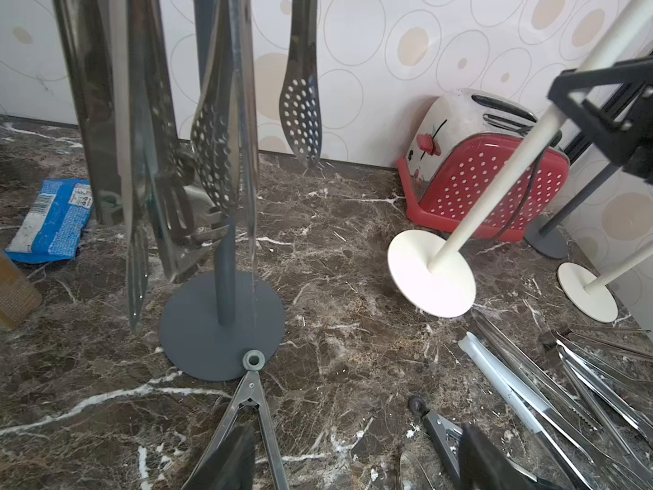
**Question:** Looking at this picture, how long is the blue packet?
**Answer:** 12.4 centimeters

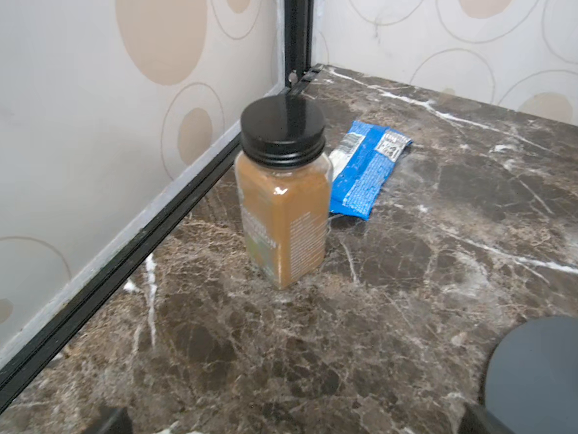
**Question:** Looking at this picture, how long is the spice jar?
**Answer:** 10.6 centimeters

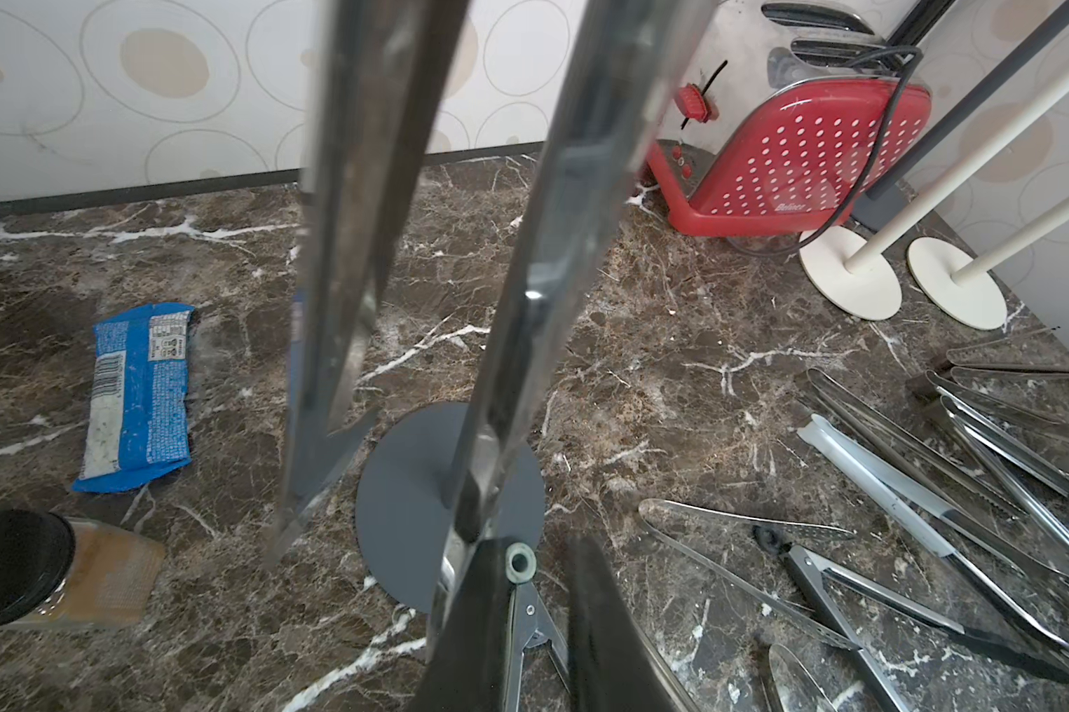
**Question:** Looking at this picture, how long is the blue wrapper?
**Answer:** 12.9 centimeters

